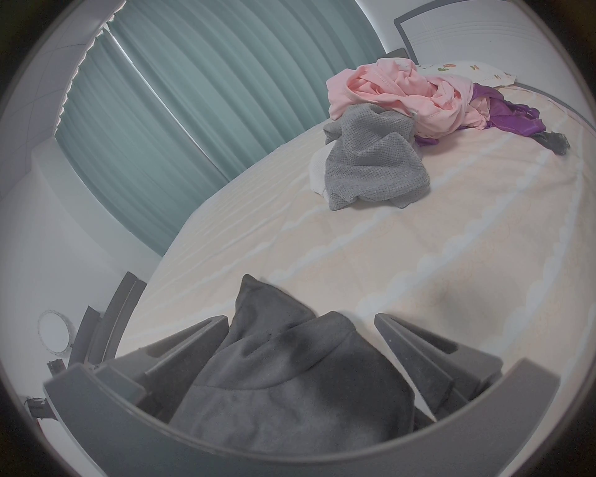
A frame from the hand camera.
Operator: Is it the surface at column 425, row 149 or the surface at column 338, row 351 that's closer to the camera? Reply in plain English.
Robot: In this photo, of the surface at column 425, row 149 and the surface at column 338, row 351, the one closer to the camera is the surface at column 338, row 351.
Operator: What distance is the surface at column 282, row 334 from the camera at? Reply in plain English.
Robot: The picture puts the surface at column 282, row 334 at a depth of 0.113 m.
Operator: From the viewpoint of this shot, is the surface at column 372, row 210 under 0.08 m away? Return a boolean.
Robot: false
